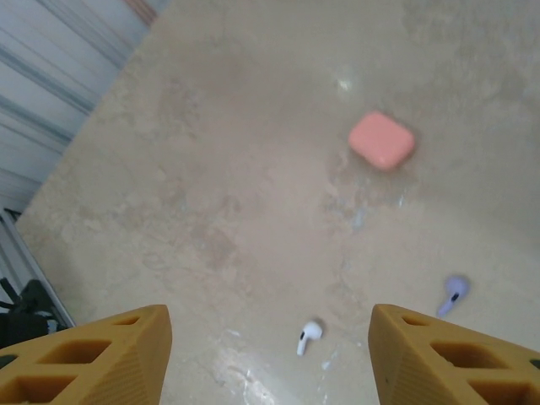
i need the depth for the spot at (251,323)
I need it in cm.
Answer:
33.2 centimeters.
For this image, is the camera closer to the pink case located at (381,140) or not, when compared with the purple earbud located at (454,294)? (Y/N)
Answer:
N
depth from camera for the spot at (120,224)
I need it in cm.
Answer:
I'd say 47.1 centimeters.
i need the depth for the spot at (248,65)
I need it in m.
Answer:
Maybe 0.462 meters.
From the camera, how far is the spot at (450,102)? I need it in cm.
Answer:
Around 31.6 centimeters.
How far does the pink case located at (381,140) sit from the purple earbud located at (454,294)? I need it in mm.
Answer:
They're about 148 millimeters apart.
